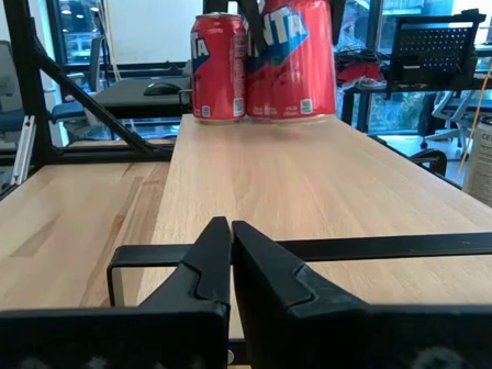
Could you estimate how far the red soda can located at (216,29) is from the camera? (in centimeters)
around 36.6 centimeters

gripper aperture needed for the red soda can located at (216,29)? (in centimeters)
around 5.6 centimeters

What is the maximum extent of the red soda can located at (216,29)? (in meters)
around 0.112 meters

